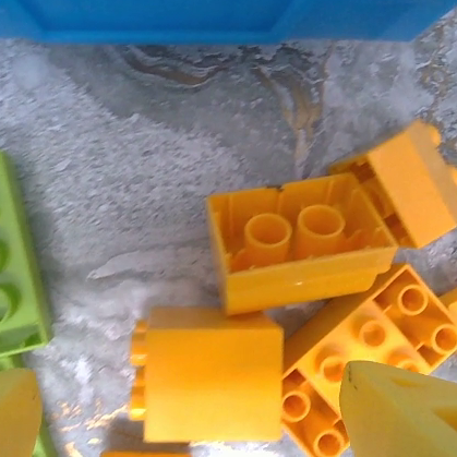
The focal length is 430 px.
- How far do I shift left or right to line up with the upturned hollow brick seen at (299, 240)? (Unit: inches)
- Right by 1.3 in.
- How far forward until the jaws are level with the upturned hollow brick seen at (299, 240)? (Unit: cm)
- 4.2 cm.
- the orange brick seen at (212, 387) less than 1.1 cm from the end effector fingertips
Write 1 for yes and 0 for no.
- 0
